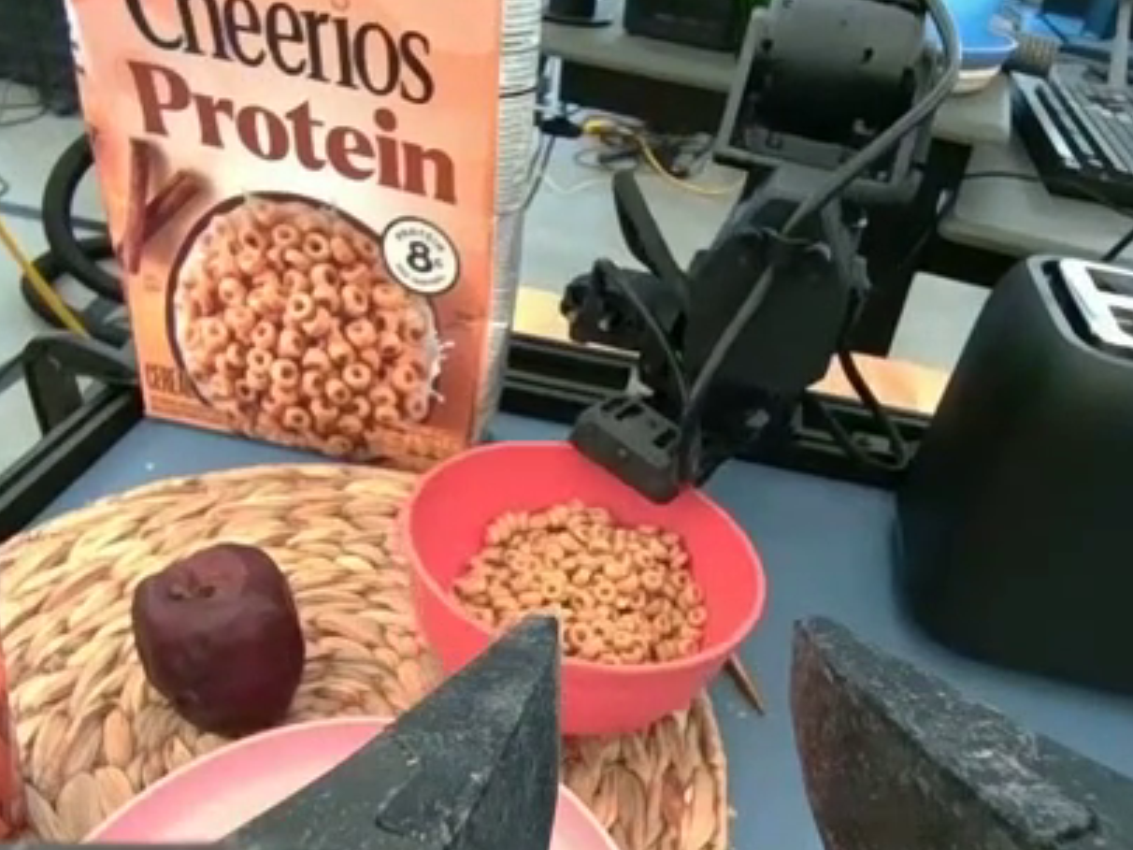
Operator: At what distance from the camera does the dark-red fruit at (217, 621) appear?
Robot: 12.8 in.
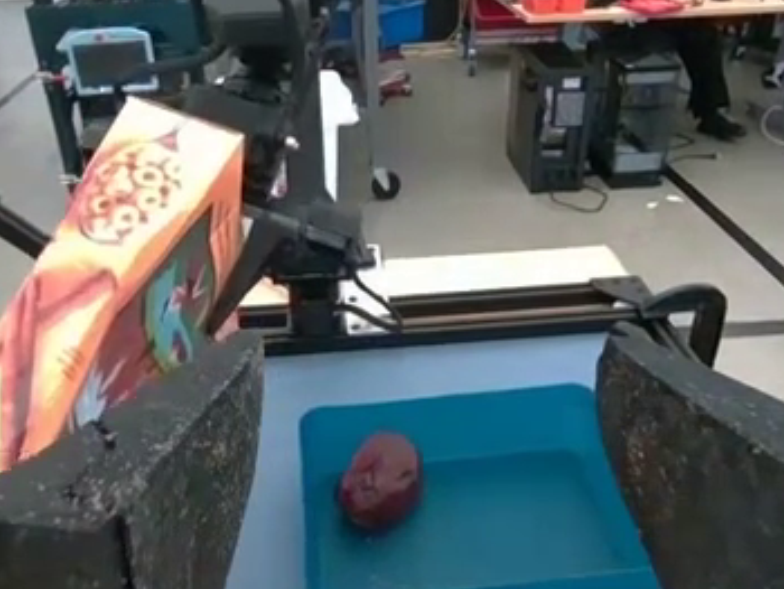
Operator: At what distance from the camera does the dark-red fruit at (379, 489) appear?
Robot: 21.7 in.
